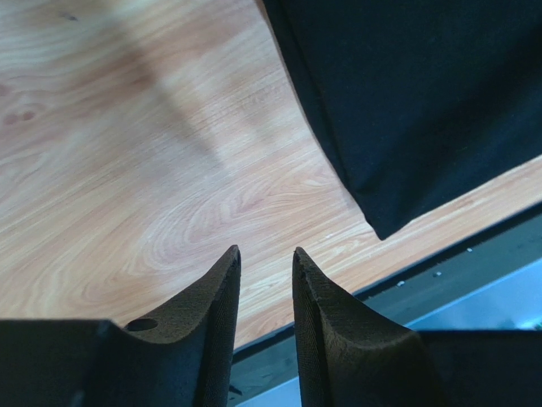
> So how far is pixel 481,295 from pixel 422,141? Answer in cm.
approx. 35.3 cm
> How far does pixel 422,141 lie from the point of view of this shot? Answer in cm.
approx. 19.2 cm
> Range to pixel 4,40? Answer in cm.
approx. 10.7 cm
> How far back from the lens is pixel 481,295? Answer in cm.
approx. 45.5 cm
